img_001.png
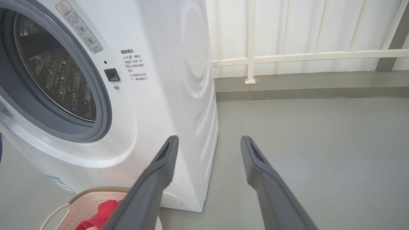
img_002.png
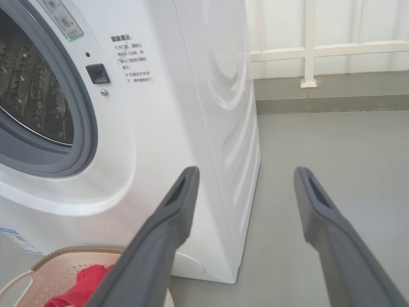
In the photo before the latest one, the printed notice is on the left.
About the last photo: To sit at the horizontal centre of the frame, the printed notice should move right.
